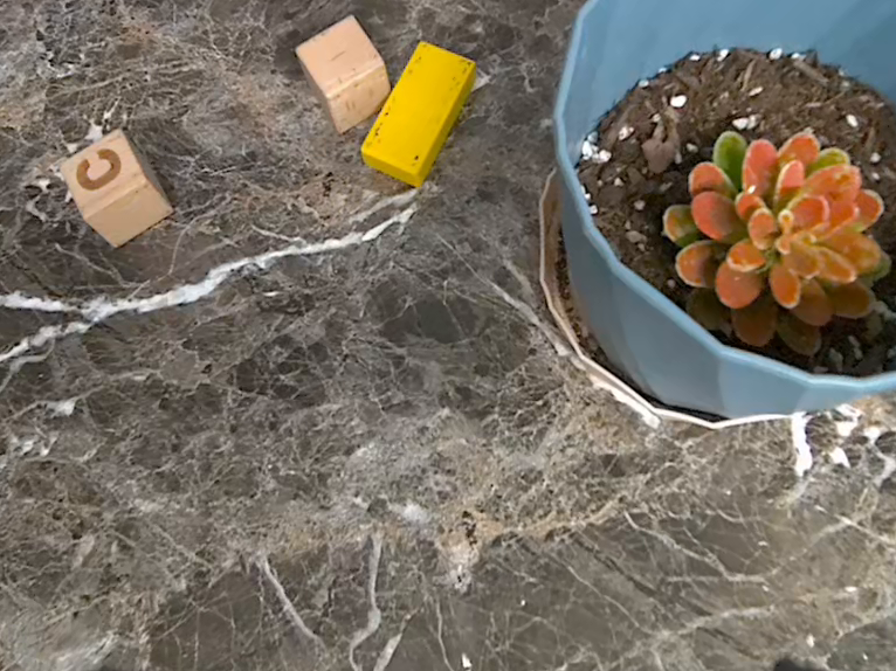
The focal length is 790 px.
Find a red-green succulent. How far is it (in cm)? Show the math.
Position in the image: (769, 227)
Edge pixels: (689, 189), (873, 295)
Size in pixels = √((873 − 689)² + (295 − 189)²) = 212 px
True size ≈ 5.9 cm
Depth = focal length × true size ÷ size in pixels = 790 × 5.9 ÷ 212 = 22.0 cm
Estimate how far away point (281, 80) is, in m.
0.38
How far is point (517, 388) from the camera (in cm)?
31.4
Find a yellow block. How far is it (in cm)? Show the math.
Position in the image: (425, 105)
Edge pixels: (387, 174), (451, 53)
Size in pixels = √((451 − 387)² + (174 − 53)²) = 137 px
True size ≈ 6.1 cm
Depth = focal length × true size ÷ size in pixels = 790 × 6.1 ÷ 137 = 35.2 cm
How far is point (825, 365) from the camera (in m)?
0.23
